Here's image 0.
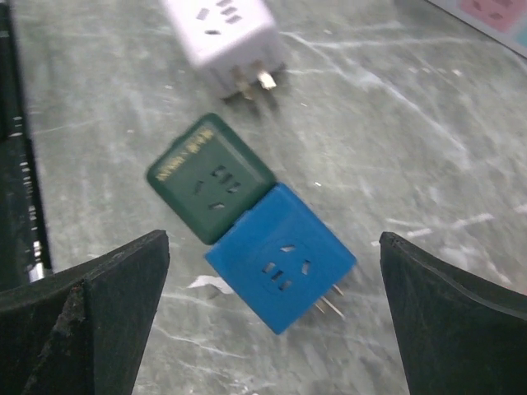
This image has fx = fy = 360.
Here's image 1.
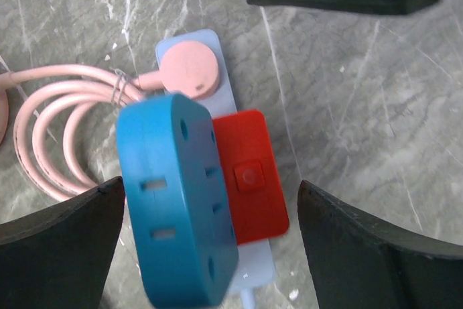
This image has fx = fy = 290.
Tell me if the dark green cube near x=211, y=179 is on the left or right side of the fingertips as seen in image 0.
left
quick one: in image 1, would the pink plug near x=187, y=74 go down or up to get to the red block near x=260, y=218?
down
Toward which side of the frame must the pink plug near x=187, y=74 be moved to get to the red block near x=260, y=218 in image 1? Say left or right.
right
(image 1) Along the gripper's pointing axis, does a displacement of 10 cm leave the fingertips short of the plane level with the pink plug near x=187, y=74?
no
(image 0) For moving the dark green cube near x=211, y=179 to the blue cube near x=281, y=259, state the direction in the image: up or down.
down
